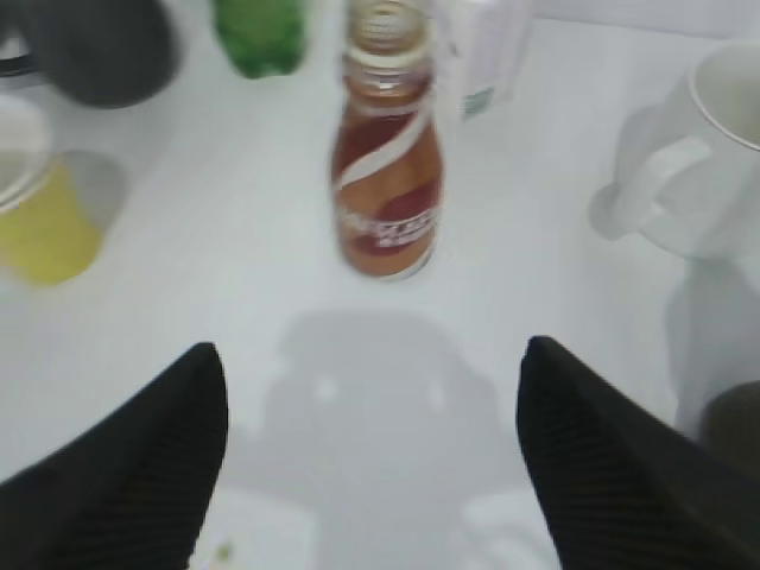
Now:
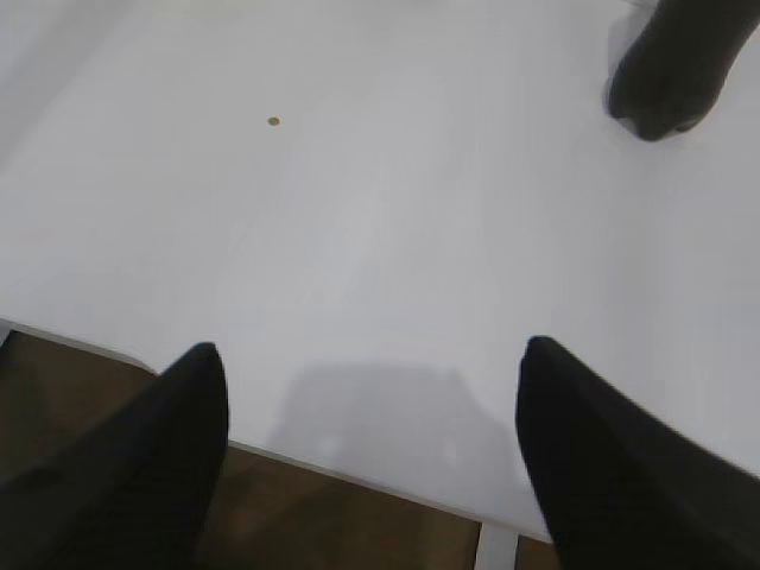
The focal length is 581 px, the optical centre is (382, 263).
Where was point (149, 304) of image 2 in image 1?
out of view
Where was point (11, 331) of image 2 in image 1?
out of view
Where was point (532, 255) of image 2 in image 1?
out of view
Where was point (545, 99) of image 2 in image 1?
hidden
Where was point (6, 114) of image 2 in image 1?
out of view
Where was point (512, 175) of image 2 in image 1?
out of view
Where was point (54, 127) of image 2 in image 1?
out of view
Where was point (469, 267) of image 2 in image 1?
out of view
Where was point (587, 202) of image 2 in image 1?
out of view
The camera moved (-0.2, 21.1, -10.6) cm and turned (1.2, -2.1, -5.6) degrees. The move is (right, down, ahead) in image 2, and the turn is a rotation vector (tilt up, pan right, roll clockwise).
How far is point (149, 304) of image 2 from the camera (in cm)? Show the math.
Same point in image 1: out of view, so can't triangulate
Depth by eye ≈ 29.3 cm
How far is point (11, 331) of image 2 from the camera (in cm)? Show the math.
Same point in image 1: out of view, so can't triangulate
Depth by eye ≈ 28.8 cm
